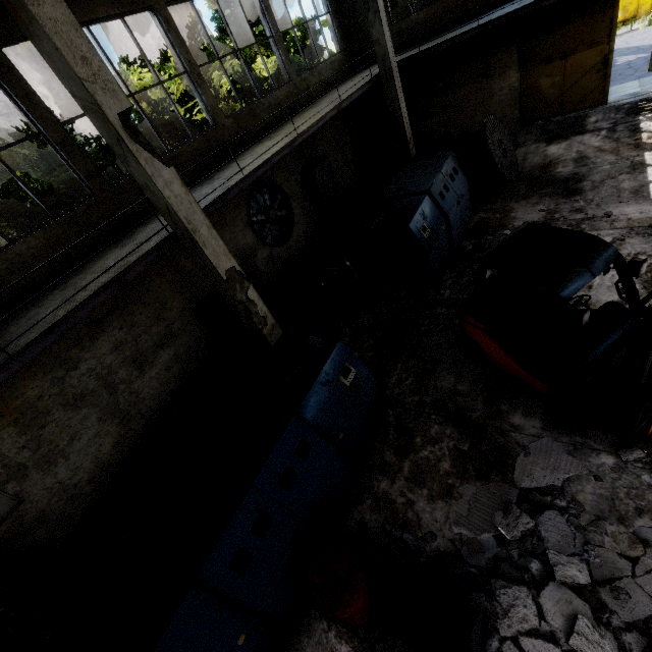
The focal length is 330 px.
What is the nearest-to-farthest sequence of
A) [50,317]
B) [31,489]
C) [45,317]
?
[45,317] → [50,317] → [31,489]

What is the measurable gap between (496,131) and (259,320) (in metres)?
8.90

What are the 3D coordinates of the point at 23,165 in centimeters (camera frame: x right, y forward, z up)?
(-1497, 1616, 795)

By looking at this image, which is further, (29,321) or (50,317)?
(29,321)

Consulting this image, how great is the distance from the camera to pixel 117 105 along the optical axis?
15.3 ft

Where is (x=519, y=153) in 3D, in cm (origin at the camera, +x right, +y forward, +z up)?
(699, 1180, 625)

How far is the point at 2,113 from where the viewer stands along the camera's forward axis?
51.4m

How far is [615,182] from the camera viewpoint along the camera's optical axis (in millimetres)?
8477

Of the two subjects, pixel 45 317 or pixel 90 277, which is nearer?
pixel 45 317

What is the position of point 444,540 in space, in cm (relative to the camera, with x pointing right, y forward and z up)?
(162, 444, -292)

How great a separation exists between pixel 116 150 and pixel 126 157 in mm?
181

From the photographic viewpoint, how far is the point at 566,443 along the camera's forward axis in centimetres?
470

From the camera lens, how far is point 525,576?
372cm

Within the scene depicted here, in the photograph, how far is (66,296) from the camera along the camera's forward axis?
5457 millimetres

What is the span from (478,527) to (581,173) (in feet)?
33.3

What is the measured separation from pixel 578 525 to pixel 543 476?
0.63m

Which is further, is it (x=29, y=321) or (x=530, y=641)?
(x=29, y=321)

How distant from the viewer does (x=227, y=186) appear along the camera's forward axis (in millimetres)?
6926

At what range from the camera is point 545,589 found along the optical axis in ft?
11.8

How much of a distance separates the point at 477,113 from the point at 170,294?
14.1 metres

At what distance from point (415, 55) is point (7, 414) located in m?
15.2

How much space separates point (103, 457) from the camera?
296 inches

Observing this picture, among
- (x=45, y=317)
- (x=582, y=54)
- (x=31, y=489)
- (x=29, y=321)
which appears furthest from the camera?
(x=582, y=54)
